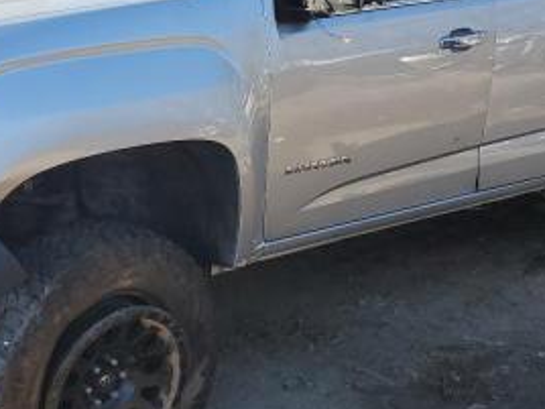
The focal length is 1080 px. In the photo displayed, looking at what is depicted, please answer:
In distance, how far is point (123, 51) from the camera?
9.90ft

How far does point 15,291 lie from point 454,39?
194cm

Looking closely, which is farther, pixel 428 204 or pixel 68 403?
pixel 428 204

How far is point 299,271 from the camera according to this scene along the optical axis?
5086mm

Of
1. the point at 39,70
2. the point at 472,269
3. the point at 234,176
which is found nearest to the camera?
the point at 39,70

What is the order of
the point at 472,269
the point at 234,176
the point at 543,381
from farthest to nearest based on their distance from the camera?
the point at 472,269 > the point at 543,381 > the point at 234,176

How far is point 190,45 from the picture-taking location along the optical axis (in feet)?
10.5

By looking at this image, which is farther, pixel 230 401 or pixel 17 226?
pixel 230 401

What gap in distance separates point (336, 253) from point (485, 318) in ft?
2.91

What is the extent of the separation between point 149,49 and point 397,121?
1152mm

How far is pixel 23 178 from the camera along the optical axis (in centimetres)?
280

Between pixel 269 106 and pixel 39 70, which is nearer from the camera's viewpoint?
pixel 39 70

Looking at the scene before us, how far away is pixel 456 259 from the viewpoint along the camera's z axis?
5415mm

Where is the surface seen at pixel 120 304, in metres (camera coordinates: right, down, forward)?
(-0.44, 0.29, 3.16)

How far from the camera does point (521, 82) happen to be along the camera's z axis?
438cm

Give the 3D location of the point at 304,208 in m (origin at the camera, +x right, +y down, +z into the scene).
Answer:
(0.11, 0.01, 3.72)

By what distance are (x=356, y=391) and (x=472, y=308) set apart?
3.38 feet

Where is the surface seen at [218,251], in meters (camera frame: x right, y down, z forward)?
(-0.18, 0.15, 3.54)

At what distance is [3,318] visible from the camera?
292 centimetres

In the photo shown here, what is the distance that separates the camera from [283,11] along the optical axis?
346cm

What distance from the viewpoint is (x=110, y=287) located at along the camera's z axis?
10.0 feet

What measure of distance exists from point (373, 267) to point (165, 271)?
216cm

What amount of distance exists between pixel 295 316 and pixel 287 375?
0.54 m
